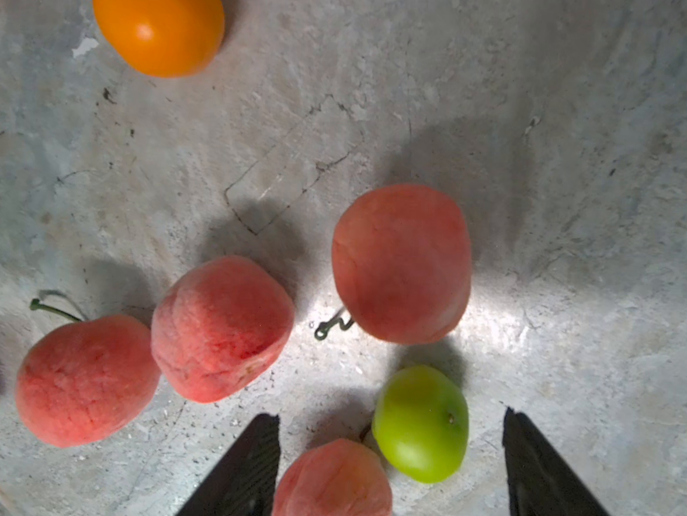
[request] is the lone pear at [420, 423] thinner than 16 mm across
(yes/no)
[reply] No
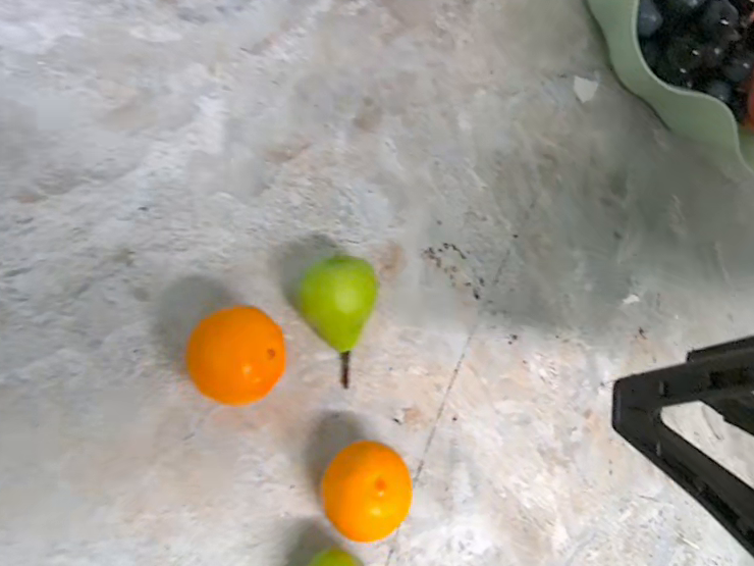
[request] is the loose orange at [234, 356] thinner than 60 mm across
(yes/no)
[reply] Yes
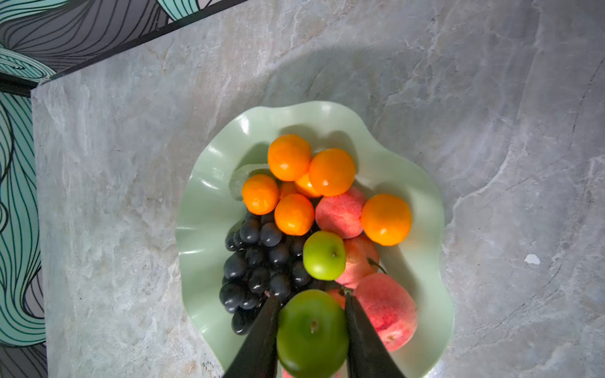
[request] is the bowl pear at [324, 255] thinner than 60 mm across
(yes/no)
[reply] Yes
